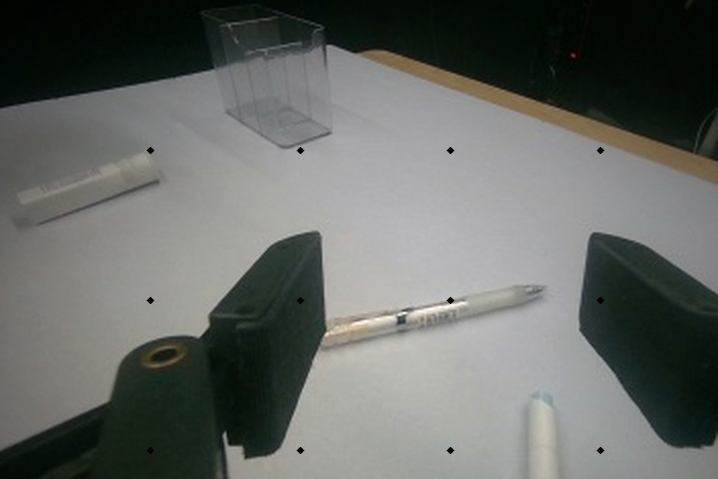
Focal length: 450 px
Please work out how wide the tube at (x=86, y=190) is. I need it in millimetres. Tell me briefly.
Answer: I'd say 24mm.
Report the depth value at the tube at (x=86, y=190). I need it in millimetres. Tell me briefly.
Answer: I'd estimate 330mm.
